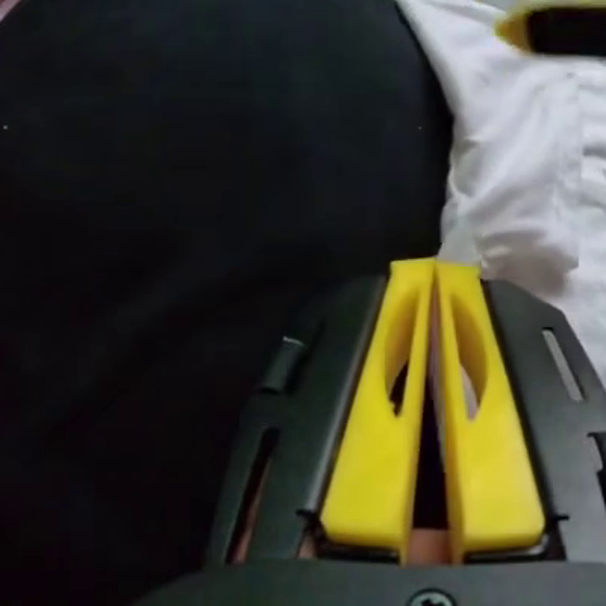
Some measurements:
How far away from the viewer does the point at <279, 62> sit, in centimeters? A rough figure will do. roughly 24 cm
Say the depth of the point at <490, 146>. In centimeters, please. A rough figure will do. roughly 27 cm
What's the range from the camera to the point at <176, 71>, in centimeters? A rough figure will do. roughly 23 cm
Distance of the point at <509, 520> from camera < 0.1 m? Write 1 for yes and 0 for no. 1
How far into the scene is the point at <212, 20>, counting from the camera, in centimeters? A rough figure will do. roughly 25 cm
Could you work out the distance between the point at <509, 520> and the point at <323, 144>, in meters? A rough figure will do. roughly 0.22 m
